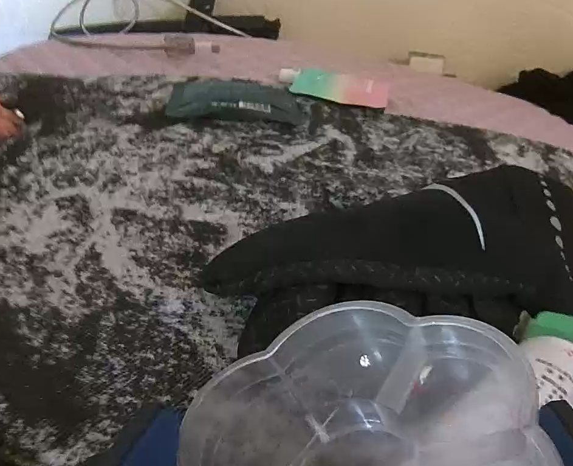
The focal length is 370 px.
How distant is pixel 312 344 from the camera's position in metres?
0.12

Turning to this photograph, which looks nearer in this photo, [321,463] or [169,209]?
[321,463]

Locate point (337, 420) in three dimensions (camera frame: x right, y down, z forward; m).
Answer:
(0.012, 0.045, 0.097)

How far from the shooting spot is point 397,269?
0.508 feet

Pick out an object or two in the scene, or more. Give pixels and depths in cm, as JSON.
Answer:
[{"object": "dark green packet", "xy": [232, 102], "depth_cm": 26.7}, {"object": "mint-and-pink sachet", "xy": [339, 86], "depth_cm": 31.8}, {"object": "black glove", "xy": [420, 235], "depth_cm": 16.3}, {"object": "grey-and-black mottled blanket", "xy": [74, 252], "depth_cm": 16.9}]

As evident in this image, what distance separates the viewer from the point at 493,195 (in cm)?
19.2

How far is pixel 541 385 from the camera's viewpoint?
0.350ft

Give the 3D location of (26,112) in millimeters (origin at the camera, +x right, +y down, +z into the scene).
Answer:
(-190, -89, 263)

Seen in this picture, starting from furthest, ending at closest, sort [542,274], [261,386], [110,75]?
[110,75] > [542,274] > [261,386]

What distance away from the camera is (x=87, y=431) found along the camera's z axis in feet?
0.38

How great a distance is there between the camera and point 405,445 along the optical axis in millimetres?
86

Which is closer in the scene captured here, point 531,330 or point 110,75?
point 531,330

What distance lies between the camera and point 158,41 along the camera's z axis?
0.38 m

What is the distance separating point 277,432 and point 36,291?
11.5cm

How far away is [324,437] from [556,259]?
0.507 ft

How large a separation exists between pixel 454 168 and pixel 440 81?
0.21m

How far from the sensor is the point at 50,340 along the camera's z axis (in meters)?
0.14

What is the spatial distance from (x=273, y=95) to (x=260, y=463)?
0.24 meters
